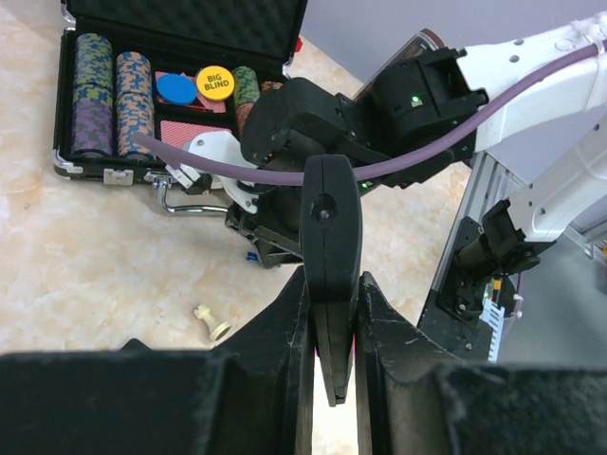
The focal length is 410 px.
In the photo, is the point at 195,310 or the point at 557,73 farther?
the point at 195,310

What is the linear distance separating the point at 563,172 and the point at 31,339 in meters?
0.546

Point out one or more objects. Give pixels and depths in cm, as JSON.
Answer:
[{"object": "remote control", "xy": [331, 228], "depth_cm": 9.6}]

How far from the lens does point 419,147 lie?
27.8 cm

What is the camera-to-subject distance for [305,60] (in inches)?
28.99

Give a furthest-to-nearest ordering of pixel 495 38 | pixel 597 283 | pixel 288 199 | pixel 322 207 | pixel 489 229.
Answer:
1. pixel 597 283
2. pixel 495 38
3. pixel 489 229
4. pixel 288 199
5. pixel 322 207

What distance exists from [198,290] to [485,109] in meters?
0.334

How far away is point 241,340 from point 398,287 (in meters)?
0.501

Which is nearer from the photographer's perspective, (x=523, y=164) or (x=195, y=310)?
(x=195, y=310)

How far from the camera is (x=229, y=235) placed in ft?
1.639

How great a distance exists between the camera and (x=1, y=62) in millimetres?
497

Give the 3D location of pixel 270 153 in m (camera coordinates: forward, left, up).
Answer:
(0.284, 0.022, 0.051)

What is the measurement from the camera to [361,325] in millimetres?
104

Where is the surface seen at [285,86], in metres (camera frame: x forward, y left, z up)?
(0.283, 0.012, 0.097)

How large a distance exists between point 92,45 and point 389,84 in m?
0.396

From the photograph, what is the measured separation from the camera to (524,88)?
0.268 meters

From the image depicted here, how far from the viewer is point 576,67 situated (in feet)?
0.866

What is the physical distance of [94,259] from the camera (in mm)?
427
